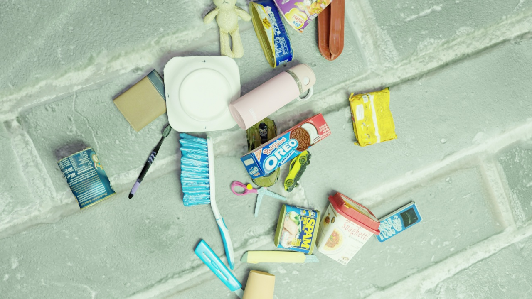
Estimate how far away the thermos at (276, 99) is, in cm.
83.7
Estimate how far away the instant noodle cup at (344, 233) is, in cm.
86.0
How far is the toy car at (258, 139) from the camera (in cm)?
85.1
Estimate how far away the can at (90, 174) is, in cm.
79.2
